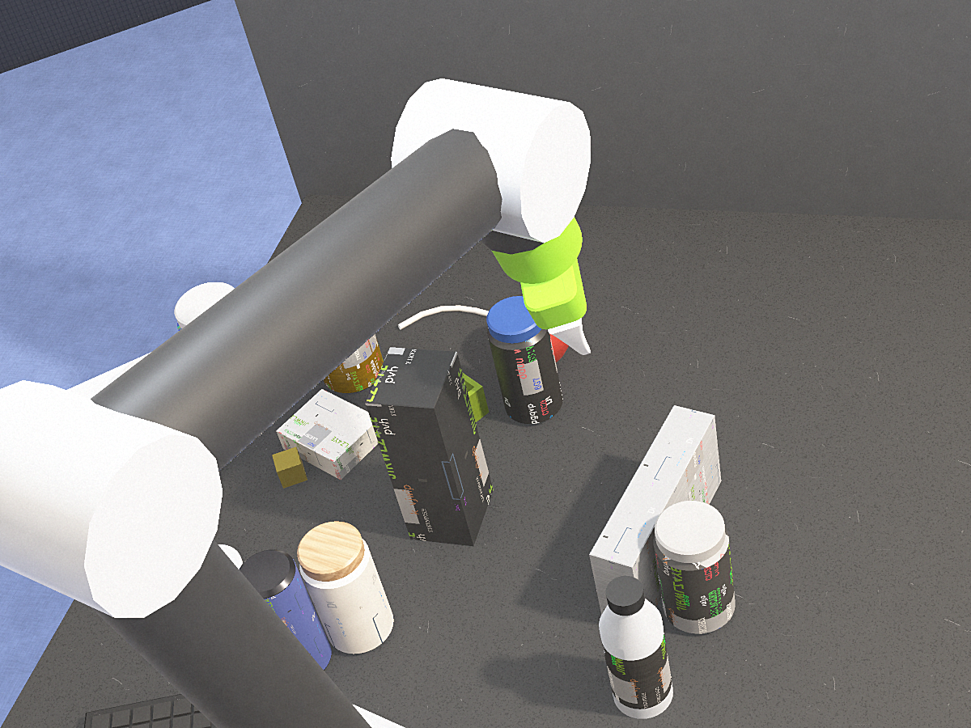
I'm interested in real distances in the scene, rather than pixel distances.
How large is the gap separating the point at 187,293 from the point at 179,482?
778 millimetres

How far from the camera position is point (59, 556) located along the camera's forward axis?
758 mm

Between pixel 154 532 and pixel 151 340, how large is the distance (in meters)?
1.975

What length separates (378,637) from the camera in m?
1.338

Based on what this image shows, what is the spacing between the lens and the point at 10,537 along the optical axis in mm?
777

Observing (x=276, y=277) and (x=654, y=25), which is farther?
(x=654, y=25)

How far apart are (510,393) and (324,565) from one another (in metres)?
0.310

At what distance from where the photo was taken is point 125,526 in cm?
76.8

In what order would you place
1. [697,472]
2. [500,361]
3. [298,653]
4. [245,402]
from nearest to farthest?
[245,402]
[298,653]
[697,472]
[500,361]

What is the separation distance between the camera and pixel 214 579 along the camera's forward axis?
0.878 m

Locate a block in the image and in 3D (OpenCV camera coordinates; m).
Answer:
(290, 467), at (-0.200, 0.106, 1.501)

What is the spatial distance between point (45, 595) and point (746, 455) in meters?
1.311

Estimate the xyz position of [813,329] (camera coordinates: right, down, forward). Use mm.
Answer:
(346, -36, 1547)

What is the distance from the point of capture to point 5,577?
2347 mm

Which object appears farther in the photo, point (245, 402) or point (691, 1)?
point (691, 1)

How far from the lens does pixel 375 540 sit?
56.86 inches

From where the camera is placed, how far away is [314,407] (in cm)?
155.4

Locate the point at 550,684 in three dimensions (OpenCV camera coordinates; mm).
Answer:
(57, 282, 1289)

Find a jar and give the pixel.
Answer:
(523, 362)
